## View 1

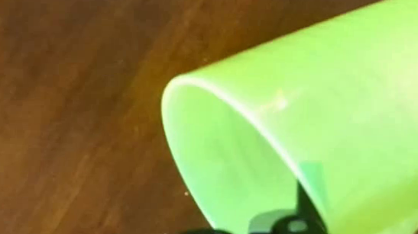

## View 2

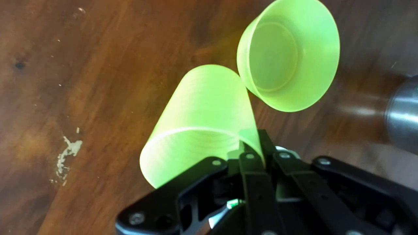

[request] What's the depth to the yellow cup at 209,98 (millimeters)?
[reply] 158
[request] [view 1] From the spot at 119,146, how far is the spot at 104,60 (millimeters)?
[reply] 26
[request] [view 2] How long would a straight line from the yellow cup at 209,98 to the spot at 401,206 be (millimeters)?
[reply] 110
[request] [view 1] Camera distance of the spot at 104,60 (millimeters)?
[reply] 171
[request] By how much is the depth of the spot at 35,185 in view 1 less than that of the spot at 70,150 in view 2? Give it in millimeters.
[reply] 64
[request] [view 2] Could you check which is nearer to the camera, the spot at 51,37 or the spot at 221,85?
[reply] spot at 221,85
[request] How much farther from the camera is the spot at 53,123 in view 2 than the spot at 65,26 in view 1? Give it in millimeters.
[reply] 56
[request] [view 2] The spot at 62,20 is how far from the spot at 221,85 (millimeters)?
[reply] 154
